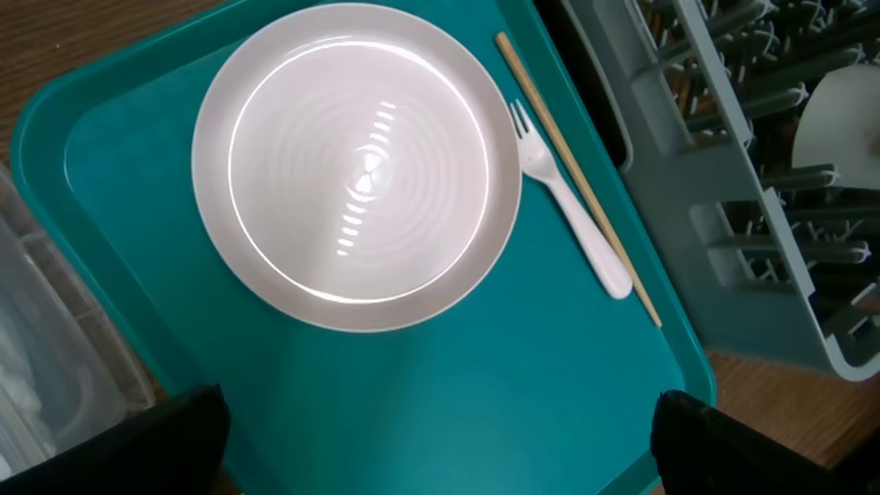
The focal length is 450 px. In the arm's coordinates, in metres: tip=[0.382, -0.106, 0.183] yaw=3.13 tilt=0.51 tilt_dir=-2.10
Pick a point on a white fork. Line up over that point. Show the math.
White fork: at (536, 157)
Going straight down, the gripper lands at: (358, 299)
Gap right in the image ≈ 0.116 m
Gap up in the image ≈ 0.091 m
Image right, in the arm's axes = (cos(yaw), sin(yaw)) = (cos(3.13), sin(3.13)) = (-1.000, 0.012)
Image up, in the arm's axes = (-sin(yaw), cos(yaw)) = (-0.012, -1.000)
Move = gap right × image right + gap up × image up = 0.116 × (-1.000, 0.012) + 0.091 × (-0.012, -1.000) = (-0.117, -0.090) m
New position = tip + move = (0.382, -0.106) + (-0.117, -0.090) = (0.265, -0.196) m
Length of the move = √((-0.117)² + (-0.090)²) = 0.148 m
Lined up already (within 0.02 m)? 0.148 ≥ 0.02, so no
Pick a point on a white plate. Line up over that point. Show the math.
White plate: at (355, 165)
Going straight down, the gripper lands at: (358, 299)
Gap right in the image ≈ -0.002 m
Gap up in the image ≈ 0.080 m
Image right, in the arm's axes = (cos(yaw), sin(yaw)) = (cos(3.13), sin(3.13)) = (-1.000, 0.012)
Image up, in the arm's axes = (-sin(yaw), cos(yaw)) = (-0.012, -1.000)
Move = gap right × image right + gap up × image up = -0.002 × (-1.000, 0.012) + 0.080 × (-0.012, -1.000) = (0.001, -0.080) m
New position = tip + move = (0.382, -0.106) + (0.001, -0.080) = (0.383, -0.186) m
Length of the move = √(0.001² + (-0.080)²) = 0.080 m
Lined up already (within 0.02 m)? 0.080 ≥ 0.02, so no
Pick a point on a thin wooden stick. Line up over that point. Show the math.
Thin wooden stick: at (509, 50)
Going straight down, the gripper lands at: (358, 299)
Gap right in the image ≈ 0.096 m
Gap up in the image ≈ 0.159 m
Image right, in the arm's axes = (cos(yaw), sin(yaw)) = (cos(3.13), sin(3.13)) = (-1.000, 0.012)
Image up, in the arm's axes = (-sin(yaw), cos(yaw)) = (-0.012, -1.000)
Move = gap right × image right + gap up × image up = 0.096 × (-1.000, 0.012) + 0.159 × (-0.012, -1.000) = (-0.098, -0.158) m
New position = tip + move = (0.382, -0.106) + (-0.098, -0.158) = (0.284, -0.264) m
Length of the move = √((-0.098)² + (-0.158)²) = 0.186 m
Lined up already (within 0.02 m)? 0.186 ≥ 0.02, so no
